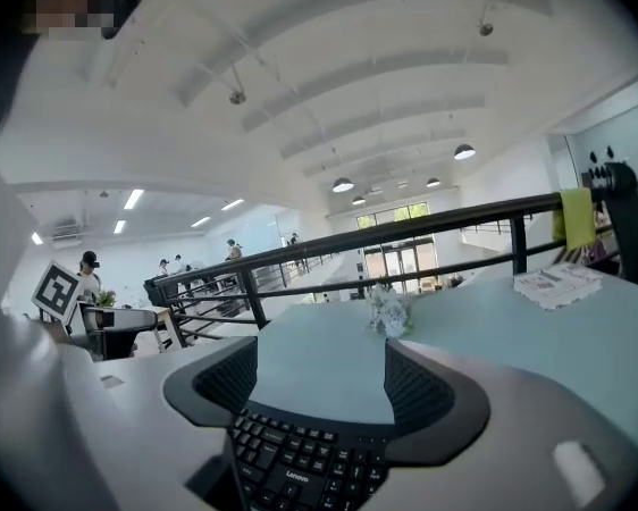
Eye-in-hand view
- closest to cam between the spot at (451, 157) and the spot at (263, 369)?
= spot at (263, 369)
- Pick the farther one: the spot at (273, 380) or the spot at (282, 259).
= spot at (282, 259)
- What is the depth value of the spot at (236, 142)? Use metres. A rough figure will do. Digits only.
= 2.8
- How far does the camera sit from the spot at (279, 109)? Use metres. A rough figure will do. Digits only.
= 2.5
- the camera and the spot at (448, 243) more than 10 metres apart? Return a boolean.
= false
